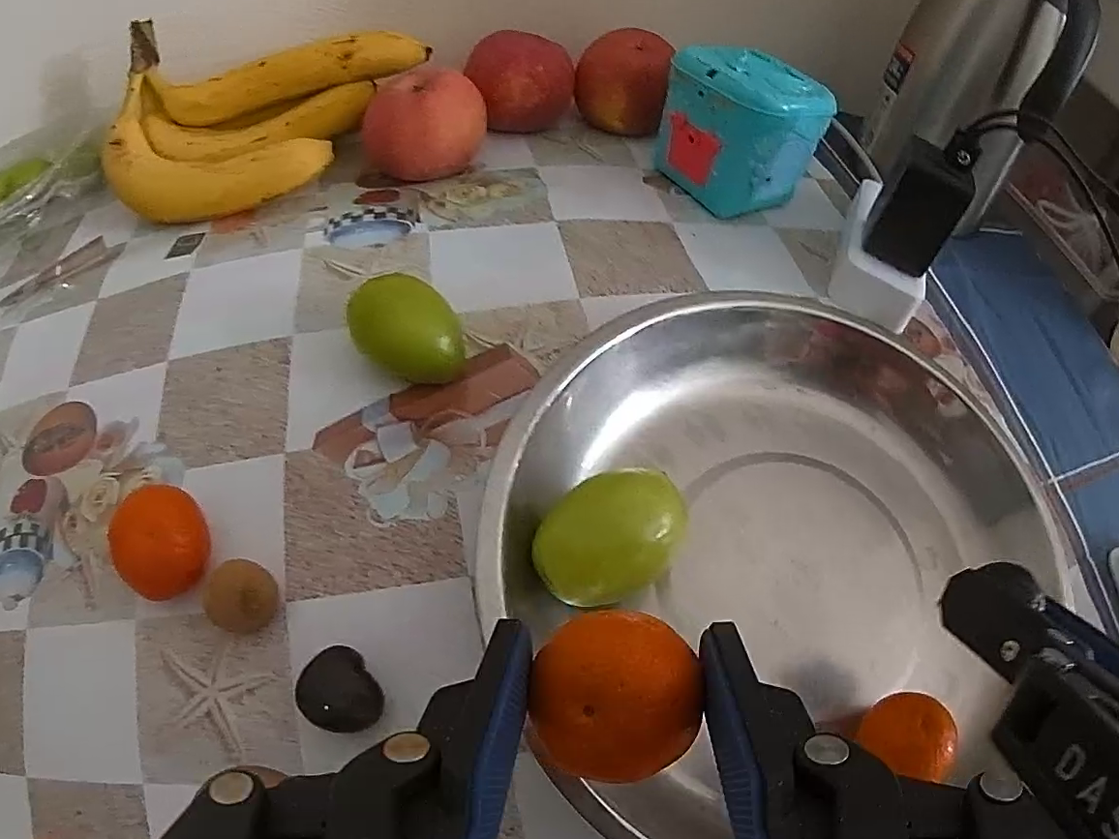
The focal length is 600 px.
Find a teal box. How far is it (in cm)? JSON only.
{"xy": [740, 132], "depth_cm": 27.3}
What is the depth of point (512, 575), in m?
0.17
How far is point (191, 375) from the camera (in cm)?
22.0
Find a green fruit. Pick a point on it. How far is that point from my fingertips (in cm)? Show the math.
Where the fingertips would meet: at (607, 634), depth ~ 13.1 cm
Green fruit: at (617, 529), depth ~ 17.8 cm
Forward = object depth - fingertip depth = 17.8 - 13.1 = 4.7 cm
Right of the fingertips ~ 0.3 cm
Down from the fingertips ~ -2.0 cm
Straight-line distance = sqrt(forward**2 + right**2 + down**2) = sqrt(4.7**2 + 0.3**2 + (-2.0)**2) = 5.1 cm
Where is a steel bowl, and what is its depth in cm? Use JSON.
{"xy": [842, 476], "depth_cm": 24.5}
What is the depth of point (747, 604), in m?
0.21
